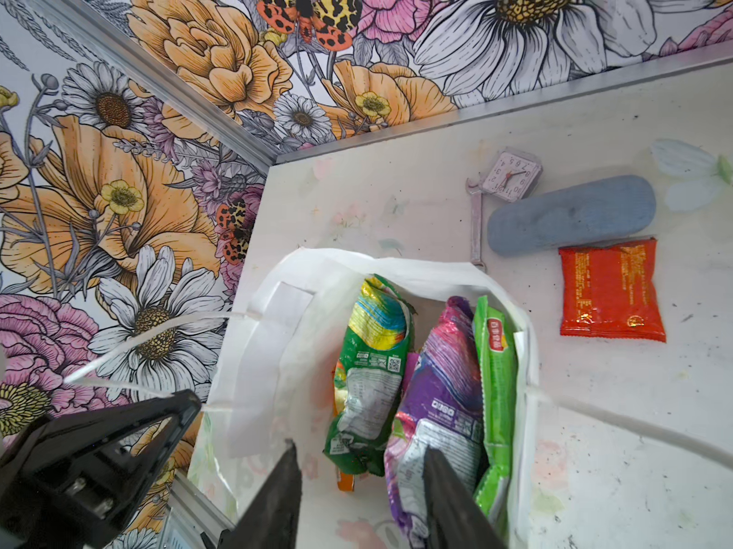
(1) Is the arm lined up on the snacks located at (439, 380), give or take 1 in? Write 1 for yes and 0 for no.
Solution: 0
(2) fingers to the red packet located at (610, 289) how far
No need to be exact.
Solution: 14 in
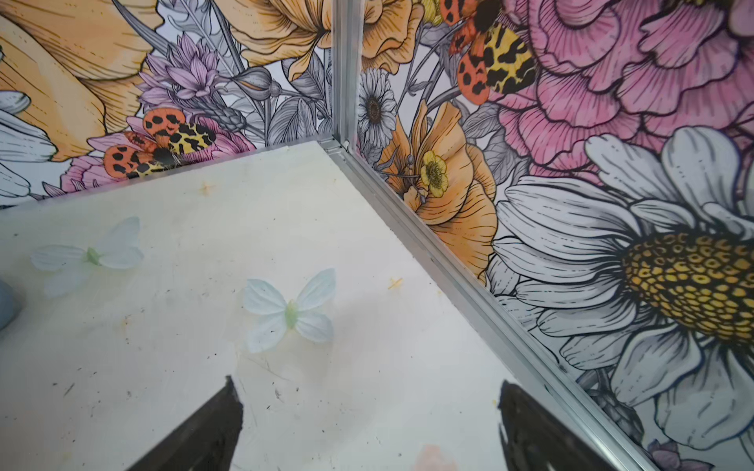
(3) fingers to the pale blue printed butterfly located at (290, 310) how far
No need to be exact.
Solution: 8 in
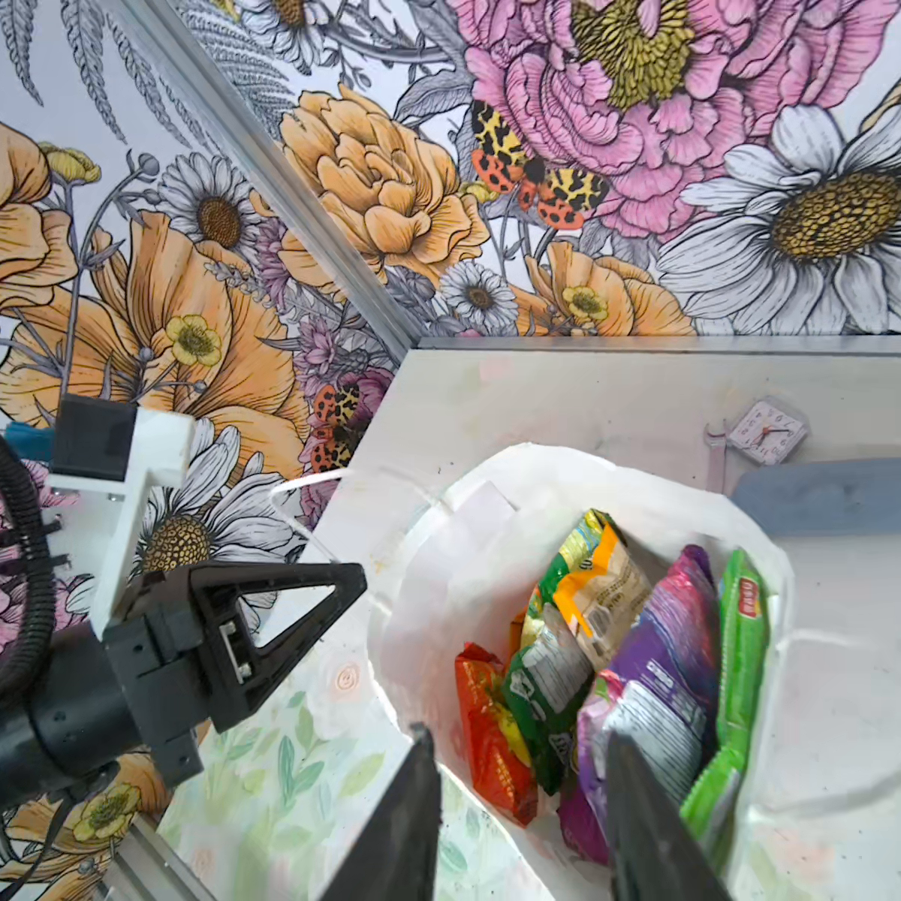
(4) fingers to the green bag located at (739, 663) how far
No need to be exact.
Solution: 7 in
